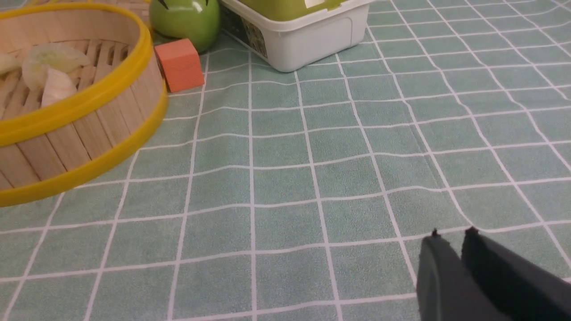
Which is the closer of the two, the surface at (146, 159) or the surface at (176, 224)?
the surface at (176, 224)
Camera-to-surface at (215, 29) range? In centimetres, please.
about 44.6 centimeters
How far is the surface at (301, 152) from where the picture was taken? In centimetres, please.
about 33.1 centimeters
